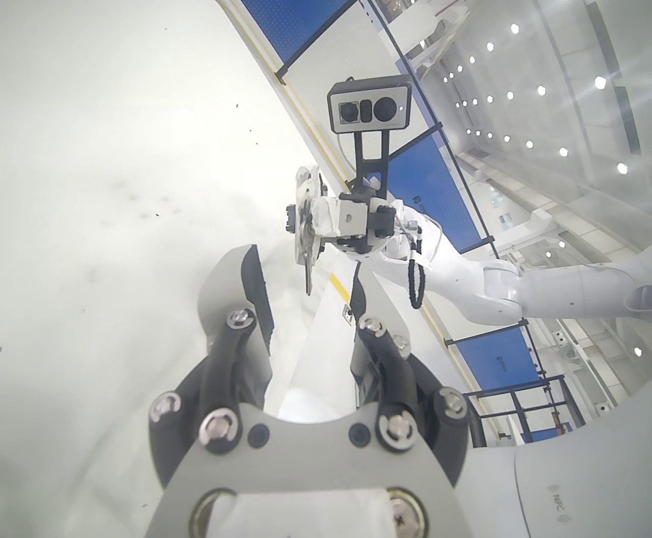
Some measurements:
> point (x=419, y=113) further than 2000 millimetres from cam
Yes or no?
Yes
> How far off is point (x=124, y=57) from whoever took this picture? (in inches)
9.3 inches
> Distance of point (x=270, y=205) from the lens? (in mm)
365 millimetres
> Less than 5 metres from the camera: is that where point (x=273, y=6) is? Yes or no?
Yes
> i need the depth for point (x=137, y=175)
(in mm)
206 millimetres
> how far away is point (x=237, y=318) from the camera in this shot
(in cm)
8.5 centimetres
